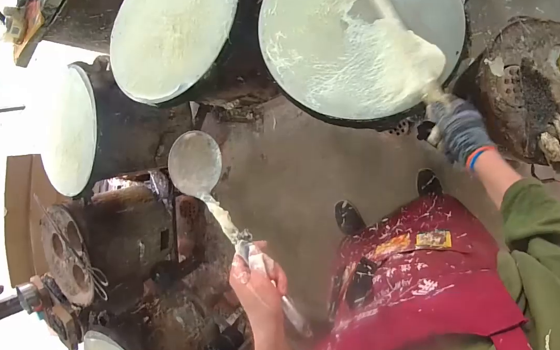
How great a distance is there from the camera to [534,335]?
0.558 ft

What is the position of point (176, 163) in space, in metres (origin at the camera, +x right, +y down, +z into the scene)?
(-0.154, -0.016, 0.459)

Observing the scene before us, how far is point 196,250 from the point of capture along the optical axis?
1.638m

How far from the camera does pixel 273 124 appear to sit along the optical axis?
4.690 ft

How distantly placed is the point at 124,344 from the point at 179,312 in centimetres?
32.8

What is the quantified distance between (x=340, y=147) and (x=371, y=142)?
139mm

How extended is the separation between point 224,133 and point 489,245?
1238 millimetres

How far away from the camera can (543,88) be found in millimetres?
511

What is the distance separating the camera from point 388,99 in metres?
0.529

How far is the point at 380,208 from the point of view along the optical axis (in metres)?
1.389

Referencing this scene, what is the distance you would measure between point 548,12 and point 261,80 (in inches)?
55.01

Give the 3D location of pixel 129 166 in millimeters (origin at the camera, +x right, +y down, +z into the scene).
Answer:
(-512, -29, 995)

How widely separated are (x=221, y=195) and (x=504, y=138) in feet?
4.109

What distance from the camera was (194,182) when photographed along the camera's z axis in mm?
482

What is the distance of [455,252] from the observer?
0.459m

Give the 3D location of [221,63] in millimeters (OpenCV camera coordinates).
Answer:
(-131, -231, 642)

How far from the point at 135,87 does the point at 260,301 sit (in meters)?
0.567

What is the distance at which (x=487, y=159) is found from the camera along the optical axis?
0.390 m
